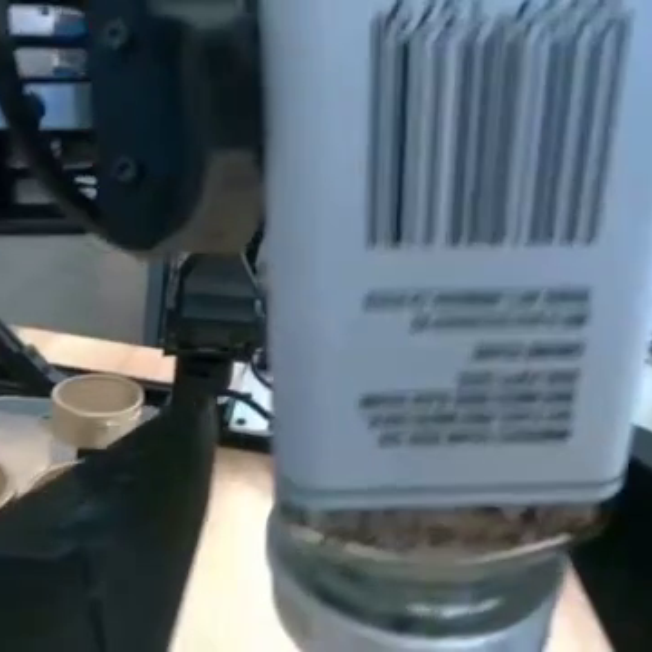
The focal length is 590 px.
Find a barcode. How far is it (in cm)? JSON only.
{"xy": [493, 84], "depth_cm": 5.7}
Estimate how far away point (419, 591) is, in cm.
7.5
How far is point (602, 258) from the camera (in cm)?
6.1
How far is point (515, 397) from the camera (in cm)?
6.6
